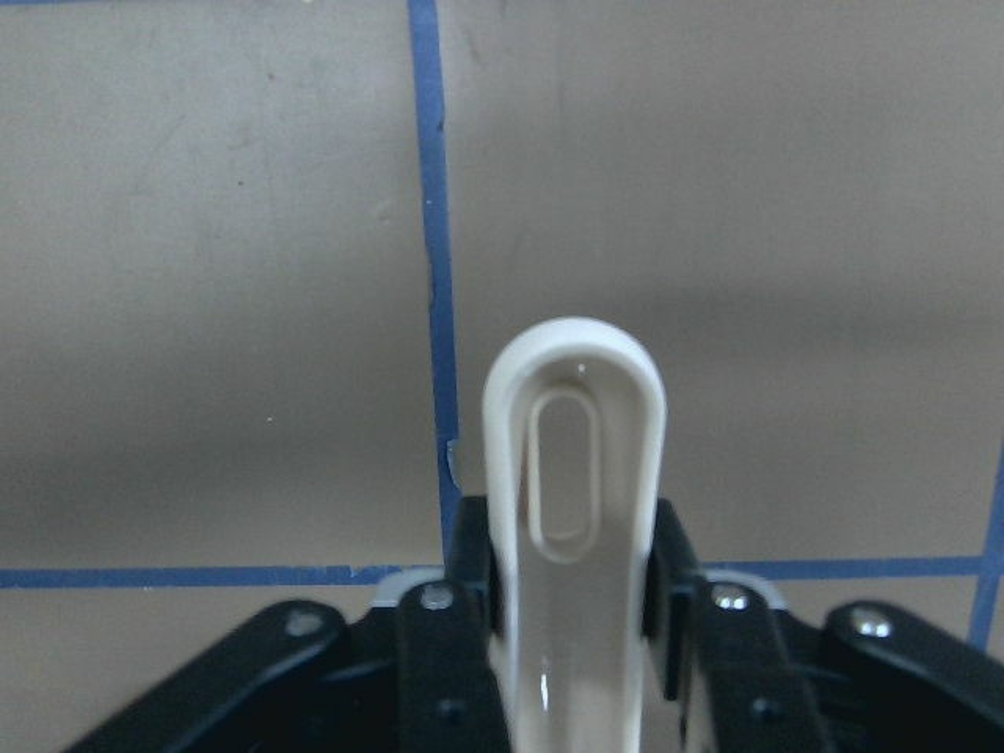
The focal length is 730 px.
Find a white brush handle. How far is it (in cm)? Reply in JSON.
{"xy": [567, 654], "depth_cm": 15.8}
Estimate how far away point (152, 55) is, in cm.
27.0
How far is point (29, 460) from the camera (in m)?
0.31
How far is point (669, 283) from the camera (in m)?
0.29
